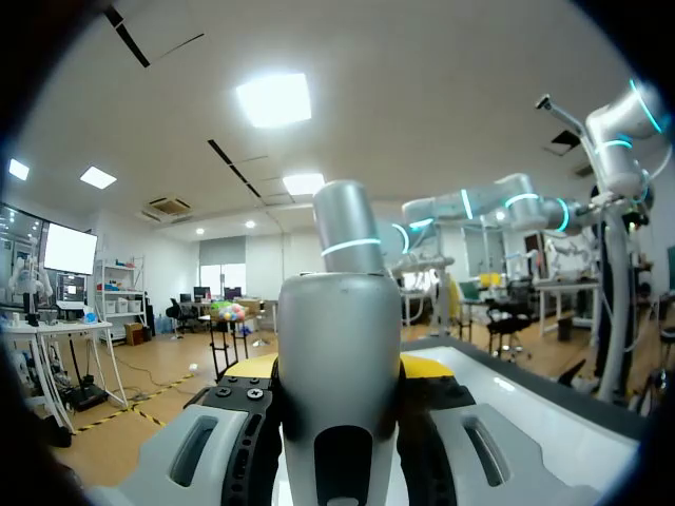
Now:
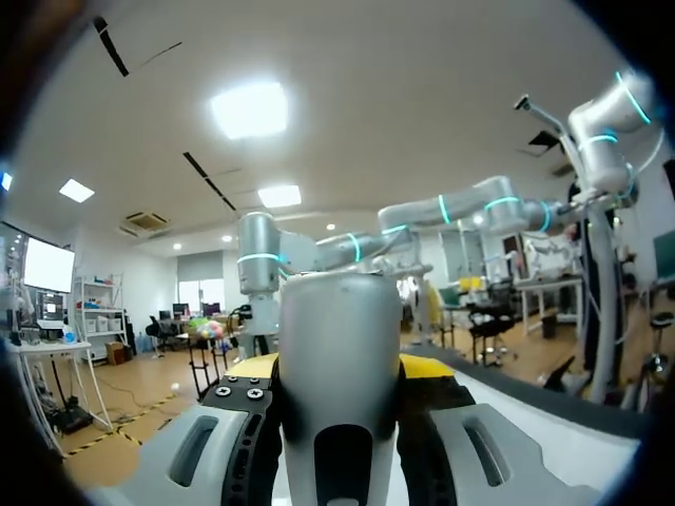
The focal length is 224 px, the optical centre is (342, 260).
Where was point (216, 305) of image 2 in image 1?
[237, 289]
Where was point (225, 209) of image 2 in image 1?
[249, 195]
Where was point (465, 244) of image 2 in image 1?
[487, 239]
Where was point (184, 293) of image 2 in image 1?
[205, 277]
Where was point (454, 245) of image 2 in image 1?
[476, 240]
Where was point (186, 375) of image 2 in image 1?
[205, 356]
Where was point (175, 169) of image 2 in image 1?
[199, 156]
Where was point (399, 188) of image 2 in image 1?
[423, 179]
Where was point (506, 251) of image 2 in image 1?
[527, 249]
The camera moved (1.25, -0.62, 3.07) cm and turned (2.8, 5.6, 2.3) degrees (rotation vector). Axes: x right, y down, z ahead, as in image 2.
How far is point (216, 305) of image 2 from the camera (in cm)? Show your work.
Same point in image 1: (237, 289)
Lens distortion: too large to triangulate
Estimated depth ≈ 456.3 cm
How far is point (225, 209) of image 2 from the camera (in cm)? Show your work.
Same point in image 1: (249, 195)
Lens distortion: too large to triangulate
Estimated depth ≈ 335.5 cm
